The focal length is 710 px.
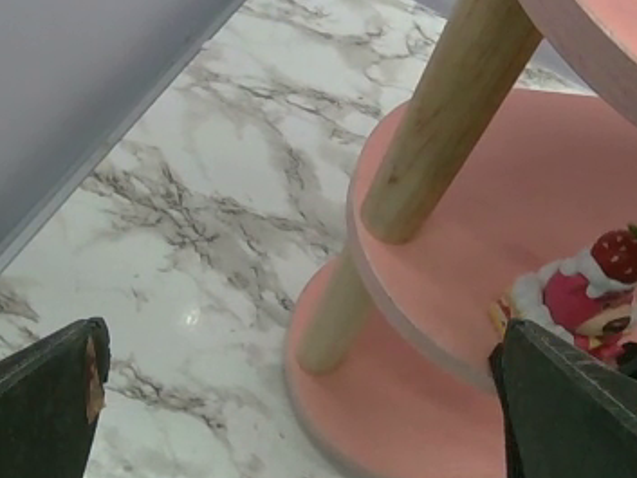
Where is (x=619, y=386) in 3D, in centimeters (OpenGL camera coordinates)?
(4.4, -2.2, -10.2)

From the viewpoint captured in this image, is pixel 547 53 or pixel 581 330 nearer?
pixel 581 330

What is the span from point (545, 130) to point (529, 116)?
12mm

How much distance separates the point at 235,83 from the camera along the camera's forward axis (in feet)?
2.02

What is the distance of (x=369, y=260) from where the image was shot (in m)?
0.31

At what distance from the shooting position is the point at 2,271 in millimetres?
487

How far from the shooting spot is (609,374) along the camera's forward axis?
0.354ft

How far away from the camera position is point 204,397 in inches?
18.30

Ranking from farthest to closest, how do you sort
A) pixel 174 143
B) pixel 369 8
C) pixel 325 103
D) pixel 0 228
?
pixel 369 8 → pixel 325 103 → pixel 174 143 → pixel 0 228

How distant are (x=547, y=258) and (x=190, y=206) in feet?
0.96

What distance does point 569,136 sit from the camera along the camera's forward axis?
1.245 feet

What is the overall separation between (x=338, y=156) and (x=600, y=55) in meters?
0.43

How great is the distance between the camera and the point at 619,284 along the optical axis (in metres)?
0.26

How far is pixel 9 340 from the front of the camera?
46.0 cm

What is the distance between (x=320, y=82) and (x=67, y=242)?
26.4cm

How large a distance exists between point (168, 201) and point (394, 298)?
0.921ft

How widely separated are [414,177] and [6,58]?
29.5 cm

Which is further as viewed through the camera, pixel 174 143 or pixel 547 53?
pixel 547 53

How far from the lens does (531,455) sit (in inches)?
5.06

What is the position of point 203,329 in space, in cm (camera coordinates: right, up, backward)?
(-8.0, -6.2, -49.0)

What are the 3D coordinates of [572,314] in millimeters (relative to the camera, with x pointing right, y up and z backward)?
(98, -29, -268)

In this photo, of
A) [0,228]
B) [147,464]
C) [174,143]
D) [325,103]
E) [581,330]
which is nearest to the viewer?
[581,330]

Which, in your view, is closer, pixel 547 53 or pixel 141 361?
pixel 141 361
